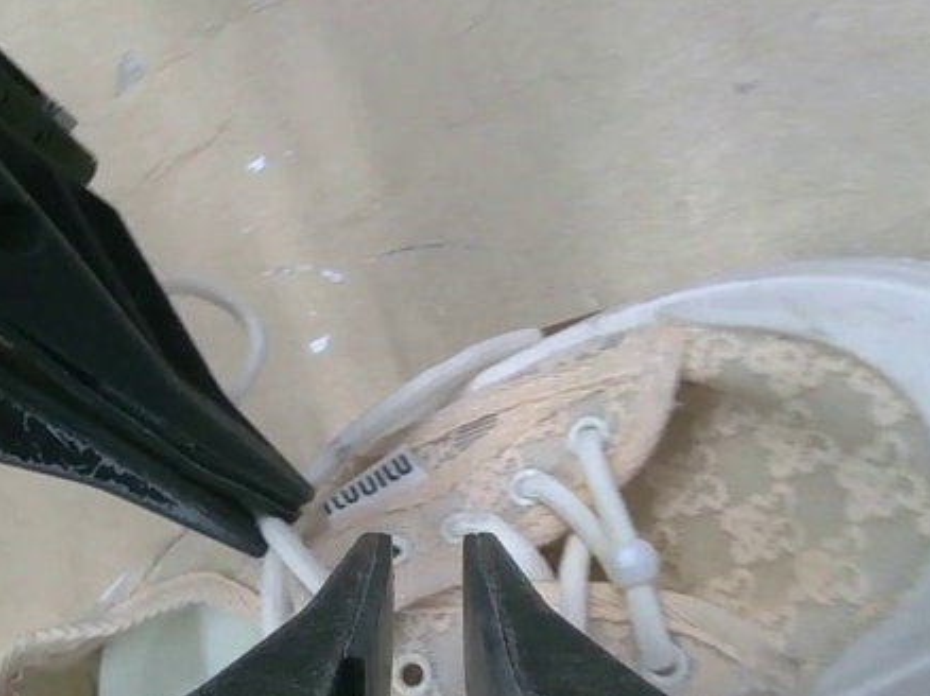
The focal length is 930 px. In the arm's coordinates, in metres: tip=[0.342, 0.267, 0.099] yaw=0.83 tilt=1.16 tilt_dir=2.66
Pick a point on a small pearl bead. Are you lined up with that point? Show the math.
Small pearl bead: at (633, 565)
Where the gripper would land if lowered straight down: (610, 577)
Offset right in the image ≈ 0.024 m
Offset up in the image ≈ -0.002 m
Image right, in the arm's axes = (cos(yaw), sin(yaw)) = (cos(0.83), sin(0.83)) = (0.675, 0.738)
Image up, in the arm's axes = (-sin(yaw), cos(yaw)) = (-0.738, 0.675)
Move = offset right × image right + offset up × image up = 0.024 × (0.675, 0.738) + (-0.002) × (-0.738, 0.675) = (0.018, 0.016) m
Target = tip + move = (0.342, 0.267) + (0.018, 0.016) = (0.360, 0.283) m
Length of the move = √(0.018² + 0.016²) = 0.024 m
Lined up (within 0.02 m)? 0.024 ≥ 0.02, so no
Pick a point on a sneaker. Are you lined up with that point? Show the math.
Sneaker: at (803, 470)
Where the gripper would land if lowered straight down: (610, 577)
Offset right in the image ≈ 0.051 m
Offset up in the image ≈ 0.015 m
Image right, in the arm's axes = (cos(yaw), sin(yaw)) = (cos(0.83), sin(0.83)) = (0.675, 0.738)
Image up, in the arm's axes = (-sin(yaw), cos(yaw)) = (-0.738, 0.675)
Move = offset right × image right + offset up × image up = 0.051 × (0.675, 0.738) + 0.015 × (-0.738, 0.675) = (0.023, 0.048) m
Target = tip + move = (0.342, 0.267) + (0.023, 0.048) = (0.365, 0.315) m
Length of the move = √(0.023² + 0.048²) = 0.053 m
Lined up (within 0.02 m)? 0.053 ≥ 0.02, so no
